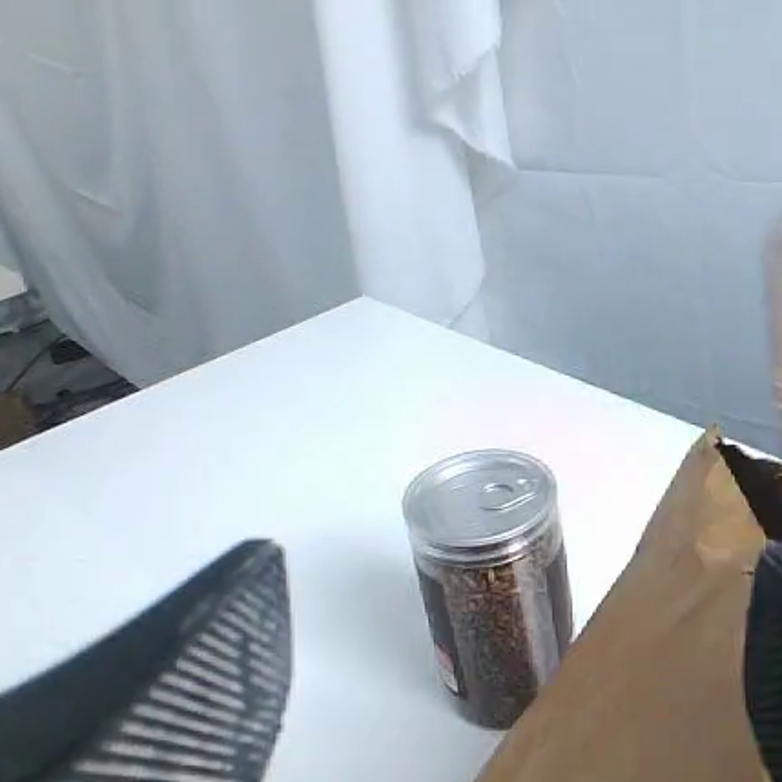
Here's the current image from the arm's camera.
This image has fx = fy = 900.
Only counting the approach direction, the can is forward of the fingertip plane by 24.6 cm.
